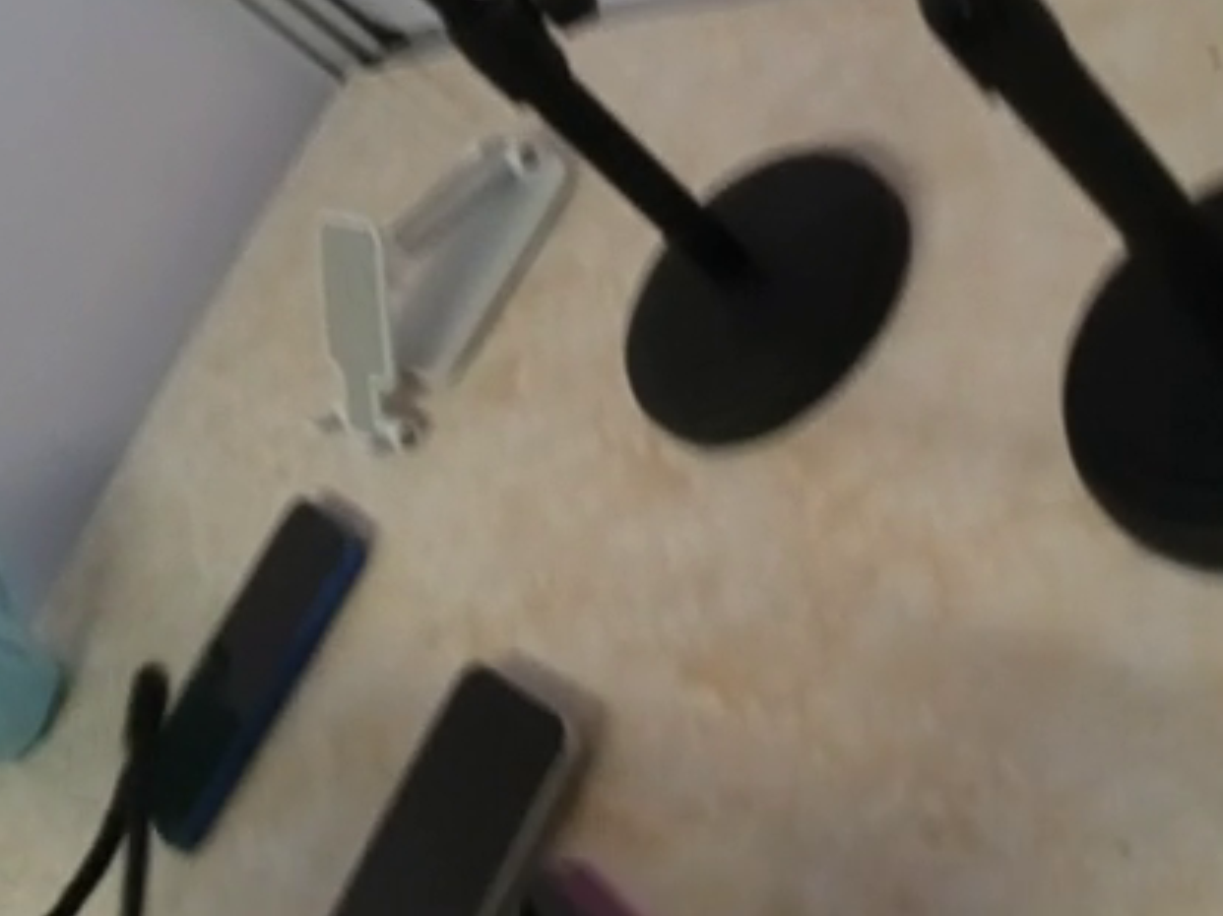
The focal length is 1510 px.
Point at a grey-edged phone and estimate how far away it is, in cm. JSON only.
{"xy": [494, 769], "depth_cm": 44.8}
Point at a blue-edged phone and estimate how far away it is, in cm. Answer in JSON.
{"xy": [258, 657], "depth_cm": 57.5}
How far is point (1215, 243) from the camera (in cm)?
33.3
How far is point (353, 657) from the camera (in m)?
0.548
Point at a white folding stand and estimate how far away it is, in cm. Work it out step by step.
Location: (415, 291)
Edge pixels: (340, 380), (490, 139)
Size in pixels = √((490 - 340)² + (380 - 139)²) = 284 px
True size ≈ 12.2 cm
Distance = focal length · true size / size in pixels = 1510 · 12.2 / 284 = 64.9 cm
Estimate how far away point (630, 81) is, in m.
0.659
